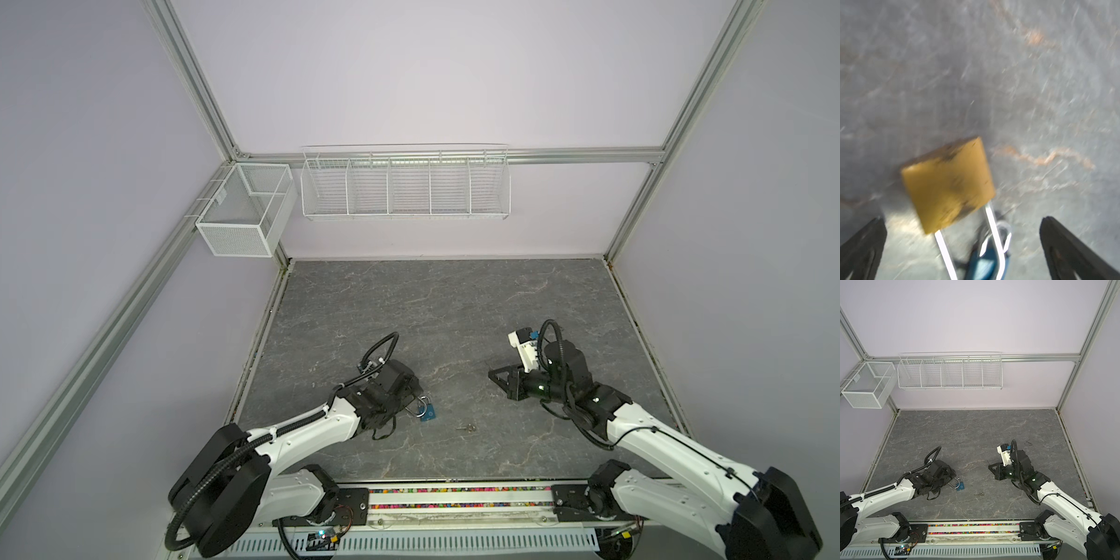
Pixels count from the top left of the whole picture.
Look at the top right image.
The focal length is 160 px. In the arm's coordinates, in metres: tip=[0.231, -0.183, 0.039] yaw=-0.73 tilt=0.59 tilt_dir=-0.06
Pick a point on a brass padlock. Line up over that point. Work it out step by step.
Brass padlock: pixel (948, 183)
Spot straight below the gripper: (950, 218)
Offset right in the picture ≈ -0.001 m
Offset up in the picture ≈ 0.022 m
Picture right, in the arm's axes = (cos(yaw), sin(yaw)) = (cos(-0.73), sin(-0.73)) = (0.745, -0.667)
Picture up, in the arm's axes = (-sin(yaw), cos(yaw)) = (0.667, 0.745)
Move = offset right × picture right + offset up × picture up = -0.001 × (0.745, -0.667) + 0.022 × (0.667, 0.745) = (0.014, 0.017) m
New position = tip + move = (0.231, -0.183) + (0.014, 0.017) = (0.245, -0.166) m
Length of the move = √(0.014² + 0.017²) = 0.022 m
Lined up before the move (within 0.02 m)? 0.022 ≥ 0.02, so no
